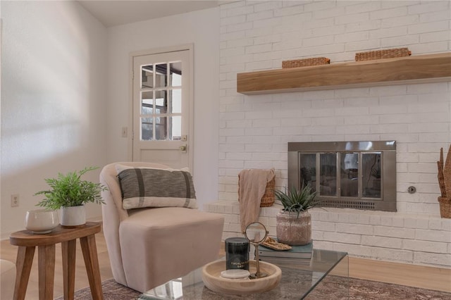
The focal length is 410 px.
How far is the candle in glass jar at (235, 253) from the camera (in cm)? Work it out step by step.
Opposite edges: (237, 236), (237, 269)
Physical size ~ 12.4 cm
Size in the image = 269 - 236 = 33 px
Depth = focal length * physical size / size in the image = 410 * 12.4 / 33 = 154.1 cm
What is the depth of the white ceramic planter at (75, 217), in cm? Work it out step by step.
Opposite edges: (60, 215), (86, 215)
Physical size ~ 12.2 cm
Size in the image = 86 - 60 = 26 px
Depth = focal length * physical size / size in the image = 410 * 12.2 / 26 = 192.4 cm
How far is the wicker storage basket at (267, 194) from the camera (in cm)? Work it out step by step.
Opposite edges: (273, 177), (267, 207)
Physical size ~ 27.7 cm
Size in the image = sqrt((273 - 267)**2 + (207 - 177)**2) = 31 px
Depth = focal length * physical size / size in the image = 410 * 27.7 / 31 = 366.4 cm
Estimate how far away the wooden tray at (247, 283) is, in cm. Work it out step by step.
Opposite edges: (202, 276), (281, 277)
Physical size ~ 27.7 cm
Size in the image = sqrt((281 - 202)**2 + (277 - 276)**2) = 79 px
Depth = focal length * physical size / size in the image = 410 * 27.7 / 79 = 143.8 cm
